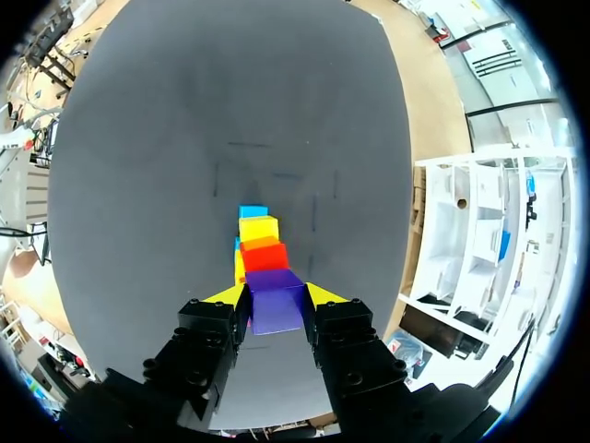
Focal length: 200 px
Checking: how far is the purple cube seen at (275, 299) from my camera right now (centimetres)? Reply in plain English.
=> The distance between the lens and the purple cube seen at (275, 299) is 9.5 centimetres.
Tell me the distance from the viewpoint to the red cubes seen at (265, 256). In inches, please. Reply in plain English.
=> Seen from the camera, the red cubes seen at (265, 256) lies at a depth of 4.9 inches.
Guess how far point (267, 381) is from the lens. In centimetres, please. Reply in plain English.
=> In camera coordinates, point (267, 381) has a depth of 26.3 centimetres.
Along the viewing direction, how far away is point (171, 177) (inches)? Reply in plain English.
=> From the lens, point (171, 177) is about 8.2 inches away.
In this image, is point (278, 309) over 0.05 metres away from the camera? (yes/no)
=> yes
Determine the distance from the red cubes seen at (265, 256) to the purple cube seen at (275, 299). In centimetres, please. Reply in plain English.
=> The Euclidean distance from the red cubes seen at (265, 256) to the purple cube seen at (275, 299) measures 3.6 centimetres.
